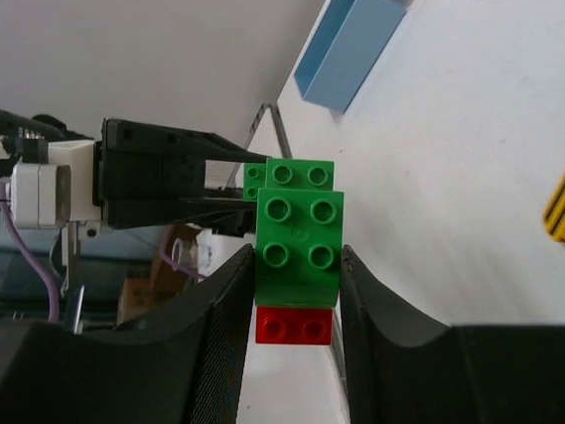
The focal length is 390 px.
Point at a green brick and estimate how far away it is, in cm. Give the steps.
Position in the image: (300, 221)
Edge pixels: (296, 306), (301, 190)
Size in the image = sqrt((301 - 296)^2 + (306 - 190)^2) = 116 px
True size ≈ 4.6 cm
Depth = focal length * true size / size in the image = 390 * 4.6 / 116 = 15.5 cm
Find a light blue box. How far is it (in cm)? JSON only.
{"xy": [361, 18], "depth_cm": 49.0}
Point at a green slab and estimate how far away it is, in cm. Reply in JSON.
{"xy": [253, 170], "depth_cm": 29.4}
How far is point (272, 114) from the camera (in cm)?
86.4
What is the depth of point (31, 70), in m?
0.770
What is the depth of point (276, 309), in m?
0.160
